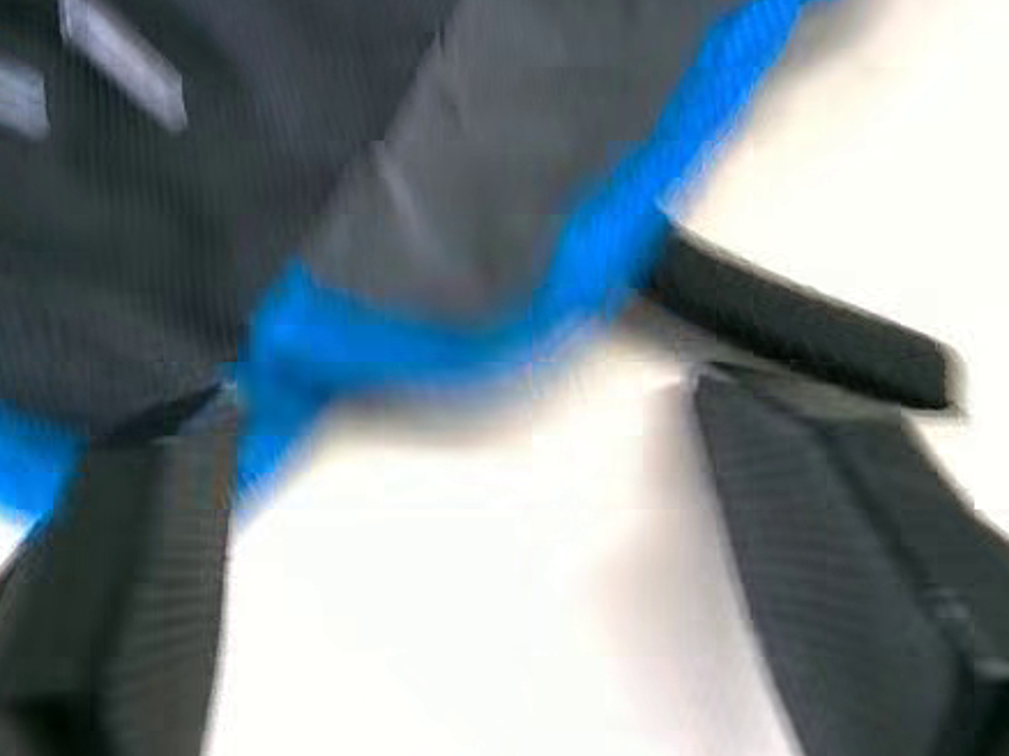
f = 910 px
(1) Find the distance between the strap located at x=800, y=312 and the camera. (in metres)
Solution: The depth is 0.100m.
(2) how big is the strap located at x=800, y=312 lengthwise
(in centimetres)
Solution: Somewhere around 3.4cm.
